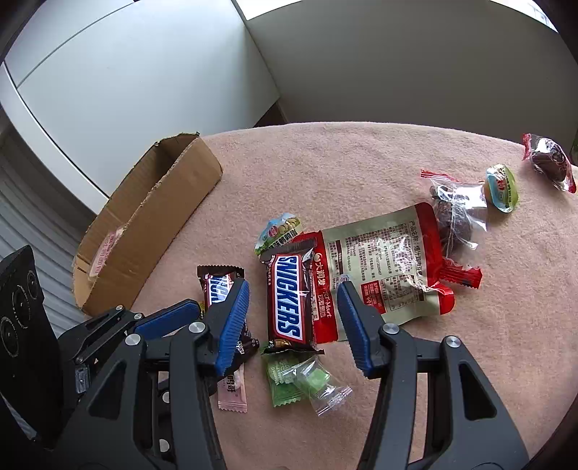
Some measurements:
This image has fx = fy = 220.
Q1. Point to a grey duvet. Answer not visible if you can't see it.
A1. not visible

Q2. From where this photo was taken, how far away is the spot at x=205, y=122? A rough figure will do. Write numbers in words.
A2. Four hundred seventy-eight millimetres.

Q3. Do you see a green candy packet anywhere?
A3. Yes.

